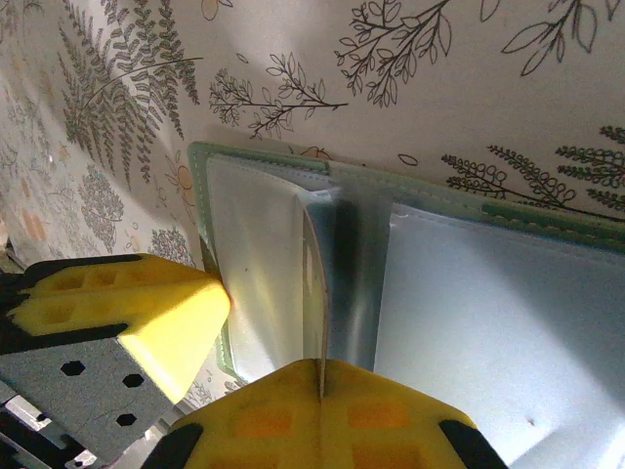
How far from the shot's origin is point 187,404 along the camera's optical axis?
0.241m

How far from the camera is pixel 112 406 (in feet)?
0.398

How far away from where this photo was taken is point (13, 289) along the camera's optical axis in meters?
0.127

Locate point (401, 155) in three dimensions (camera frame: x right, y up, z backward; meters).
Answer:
(0.021, 0.019, -0.092)

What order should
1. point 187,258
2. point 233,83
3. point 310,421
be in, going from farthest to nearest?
point 187,258
point 233,83
point 310,421

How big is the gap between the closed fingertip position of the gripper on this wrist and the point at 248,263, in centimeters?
5.4

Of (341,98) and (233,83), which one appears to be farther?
(233,83)

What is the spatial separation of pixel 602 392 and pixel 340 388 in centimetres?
5.2

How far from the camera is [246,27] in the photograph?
11.3 centimetres

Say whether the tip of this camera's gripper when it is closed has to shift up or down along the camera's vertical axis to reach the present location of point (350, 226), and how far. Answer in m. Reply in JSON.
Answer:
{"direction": "up", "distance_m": 0.038}

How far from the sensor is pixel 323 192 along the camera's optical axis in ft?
0.342

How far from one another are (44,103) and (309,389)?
279 millimetres

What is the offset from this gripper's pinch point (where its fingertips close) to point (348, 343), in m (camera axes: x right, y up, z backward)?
(0.009, 0.003, -0.021)

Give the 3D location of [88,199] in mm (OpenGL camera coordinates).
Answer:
(-151, 23, -251)

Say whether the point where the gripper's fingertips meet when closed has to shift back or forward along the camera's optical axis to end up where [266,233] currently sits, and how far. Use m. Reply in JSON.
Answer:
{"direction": "forward", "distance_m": 0.029}

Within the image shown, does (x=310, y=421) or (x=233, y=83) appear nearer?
(x=310, y=421)

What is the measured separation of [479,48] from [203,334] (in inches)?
4.66

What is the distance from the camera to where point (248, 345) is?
15.4cm

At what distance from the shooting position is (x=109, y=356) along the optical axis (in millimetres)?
112

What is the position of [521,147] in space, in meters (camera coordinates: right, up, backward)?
(0.041, 0.017, -0.074)

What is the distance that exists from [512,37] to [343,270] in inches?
2.61

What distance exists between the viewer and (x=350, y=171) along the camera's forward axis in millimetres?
101

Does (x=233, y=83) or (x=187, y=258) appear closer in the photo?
(x=233, y=83)

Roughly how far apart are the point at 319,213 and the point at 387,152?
0.024 meters

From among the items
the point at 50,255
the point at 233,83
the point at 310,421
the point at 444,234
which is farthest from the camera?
the point at 50,255

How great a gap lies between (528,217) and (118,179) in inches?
7.94

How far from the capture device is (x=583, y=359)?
74 mm
